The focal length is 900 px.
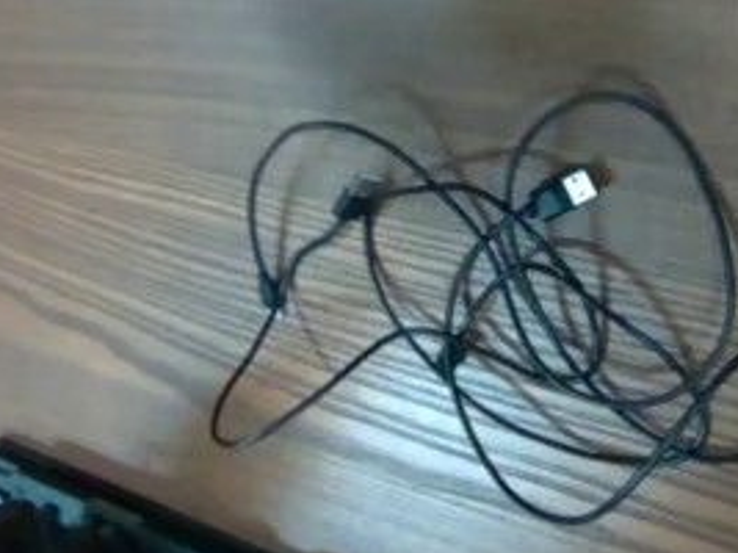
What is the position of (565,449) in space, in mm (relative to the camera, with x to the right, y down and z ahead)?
(90, 78, 405)

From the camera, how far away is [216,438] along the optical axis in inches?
21.85

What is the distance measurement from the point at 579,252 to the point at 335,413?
17.7cm

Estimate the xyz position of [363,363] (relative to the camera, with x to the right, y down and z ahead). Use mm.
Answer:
(-1, 44, 467)

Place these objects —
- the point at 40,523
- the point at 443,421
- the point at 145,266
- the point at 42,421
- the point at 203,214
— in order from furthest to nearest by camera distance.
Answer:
the point at 42,421
the point at 145,266
the point at 203,214
the point at 443,421
the point at 40,523

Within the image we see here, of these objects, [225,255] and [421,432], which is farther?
[225,255]

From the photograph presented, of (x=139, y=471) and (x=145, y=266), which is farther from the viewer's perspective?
(x=139, y=471)

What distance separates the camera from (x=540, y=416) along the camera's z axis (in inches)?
16.32

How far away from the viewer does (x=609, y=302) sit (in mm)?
375

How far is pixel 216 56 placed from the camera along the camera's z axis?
46.0 cm

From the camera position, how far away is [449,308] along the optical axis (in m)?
0.415

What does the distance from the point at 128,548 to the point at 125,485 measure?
0.051 m

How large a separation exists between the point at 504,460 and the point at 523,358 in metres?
0.057

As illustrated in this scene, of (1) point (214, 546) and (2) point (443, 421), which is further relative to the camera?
(1) point (214, 546)

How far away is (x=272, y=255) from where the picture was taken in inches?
18.97

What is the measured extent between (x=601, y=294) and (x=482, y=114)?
0.093 metres

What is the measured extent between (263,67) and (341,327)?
0.445ft

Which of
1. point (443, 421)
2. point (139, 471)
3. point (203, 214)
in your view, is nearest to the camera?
point (443, 421)

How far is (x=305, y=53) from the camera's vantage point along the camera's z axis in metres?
0.427

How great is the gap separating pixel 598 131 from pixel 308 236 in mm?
168

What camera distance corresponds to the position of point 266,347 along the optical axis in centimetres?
50.5

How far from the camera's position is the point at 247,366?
1.701 feet

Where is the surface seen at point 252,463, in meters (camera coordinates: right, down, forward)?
(-0.065, 0.108, 0.544)
